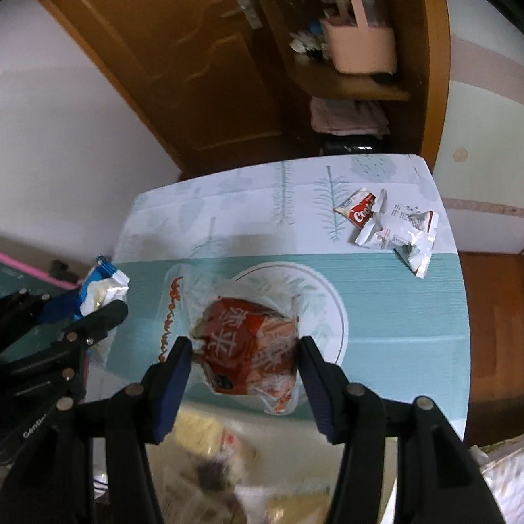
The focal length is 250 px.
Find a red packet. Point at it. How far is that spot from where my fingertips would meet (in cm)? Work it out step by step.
Where the fingertips would meet: pixel (246, 345), depth ≈ 12.9 cm
Red packet: pixel (243, 343), depth ≈ 10.4 cm
Forward = object depth - fingertip depth = 10.4 - 12.9 = -2.5 cm
Right of the fingertips ≈ -0.1 cm
Down from the fingertips ≈ -0.8 cm
Total distance = √(forward² + right² + down²) = √((-2.5)² + (-0.1)² + (-0.8)²) = 2.6 cm
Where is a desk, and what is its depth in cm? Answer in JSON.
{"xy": [384, 282], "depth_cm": 29.3}
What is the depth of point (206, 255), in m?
0.417
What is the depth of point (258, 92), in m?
0.952
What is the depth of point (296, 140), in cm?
120.8
